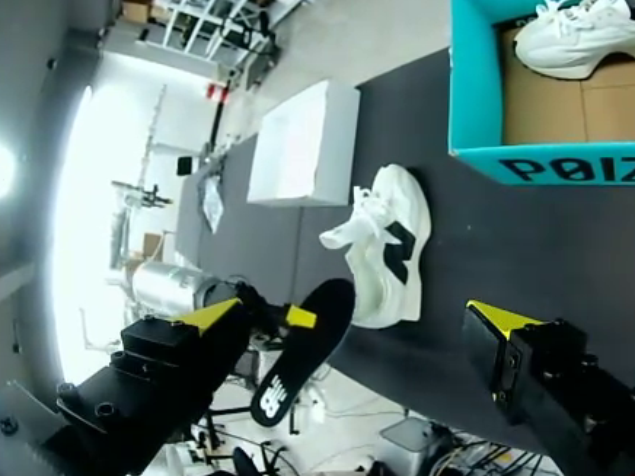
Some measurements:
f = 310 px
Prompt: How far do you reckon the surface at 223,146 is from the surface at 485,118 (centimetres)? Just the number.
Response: 443.9

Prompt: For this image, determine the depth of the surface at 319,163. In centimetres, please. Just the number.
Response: 64.5

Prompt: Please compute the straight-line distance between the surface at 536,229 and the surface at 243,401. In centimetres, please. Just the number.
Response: 272.7

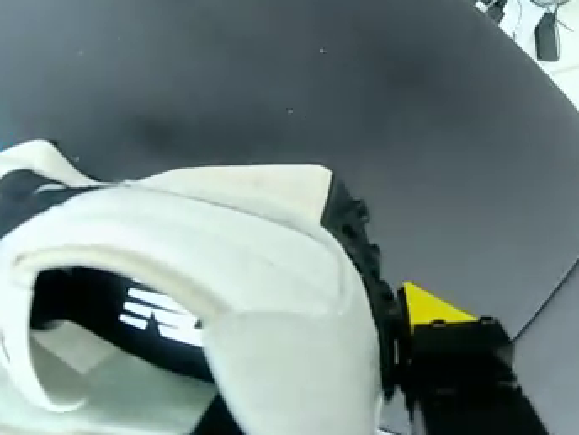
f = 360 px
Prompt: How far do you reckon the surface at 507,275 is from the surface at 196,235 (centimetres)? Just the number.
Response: 30.0

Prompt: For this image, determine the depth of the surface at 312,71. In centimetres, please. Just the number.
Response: 25.6

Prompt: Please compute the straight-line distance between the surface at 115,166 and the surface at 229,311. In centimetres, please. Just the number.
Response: 28.5

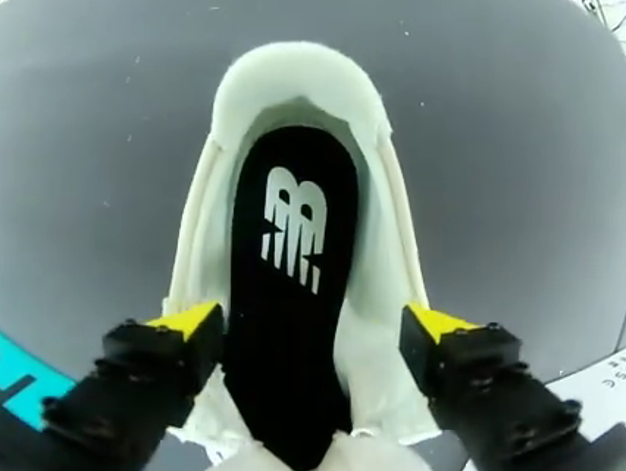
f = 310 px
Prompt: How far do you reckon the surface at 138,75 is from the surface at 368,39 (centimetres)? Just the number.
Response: 16.2

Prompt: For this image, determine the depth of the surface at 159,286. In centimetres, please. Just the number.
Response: 19.0

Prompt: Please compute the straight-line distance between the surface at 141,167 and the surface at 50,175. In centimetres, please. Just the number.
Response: 9.7

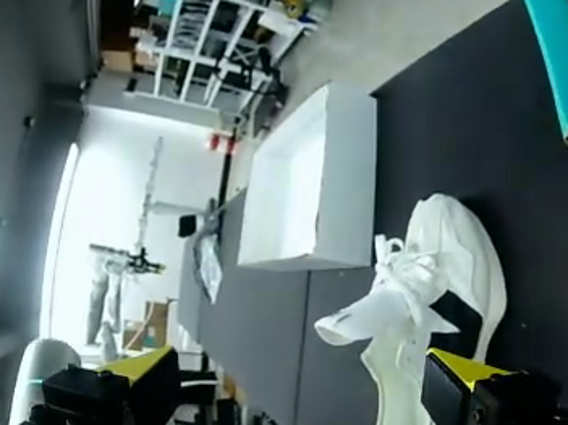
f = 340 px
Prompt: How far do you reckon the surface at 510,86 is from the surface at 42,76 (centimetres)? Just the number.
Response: 535.2

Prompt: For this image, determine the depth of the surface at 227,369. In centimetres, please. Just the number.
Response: 111.3

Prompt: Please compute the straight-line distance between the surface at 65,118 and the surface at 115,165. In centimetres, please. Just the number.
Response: 113.8

